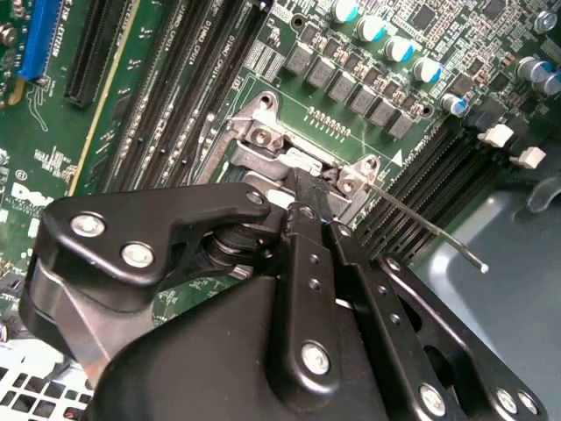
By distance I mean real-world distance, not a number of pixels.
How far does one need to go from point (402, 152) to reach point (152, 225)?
0.12 metres

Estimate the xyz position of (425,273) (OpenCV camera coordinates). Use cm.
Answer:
(8.0, 3.5, 18.9)

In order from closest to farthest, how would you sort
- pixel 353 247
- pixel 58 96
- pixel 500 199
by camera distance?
pixel 353 247 → pixel 58 96 → pixel 500 199

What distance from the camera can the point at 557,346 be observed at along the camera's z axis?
123 millimetres

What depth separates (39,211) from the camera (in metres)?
0.17

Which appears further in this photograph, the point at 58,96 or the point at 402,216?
the point at 402,216

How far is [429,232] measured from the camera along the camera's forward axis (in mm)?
180

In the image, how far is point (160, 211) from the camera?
0.08 meters

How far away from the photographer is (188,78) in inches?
5.48

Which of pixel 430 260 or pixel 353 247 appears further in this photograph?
pixel 430 260

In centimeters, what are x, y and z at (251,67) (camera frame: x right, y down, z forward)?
(-1.1, -5.7, 13.8)

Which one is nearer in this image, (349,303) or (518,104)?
(349,303)

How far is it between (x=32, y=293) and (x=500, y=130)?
0.527ft

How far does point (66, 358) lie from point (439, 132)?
0.27 meters

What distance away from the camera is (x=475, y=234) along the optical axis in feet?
0.58

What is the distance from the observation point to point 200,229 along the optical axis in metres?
0.10

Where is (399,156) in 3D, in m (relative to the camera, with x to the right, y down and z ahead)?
(0.055, -0.024, 0.159)

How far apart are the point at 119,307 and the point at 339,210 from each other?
118mm

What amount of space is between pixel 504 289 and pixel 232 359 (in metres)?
0.14

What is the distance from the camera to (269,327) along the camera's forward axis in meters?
0.07

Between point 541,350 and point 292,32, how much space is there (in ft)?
0.50

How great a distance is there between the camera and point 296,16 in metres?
0.13

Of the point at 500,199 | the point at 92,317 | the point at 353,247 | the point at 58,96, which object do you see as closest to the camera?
the point at 92,317
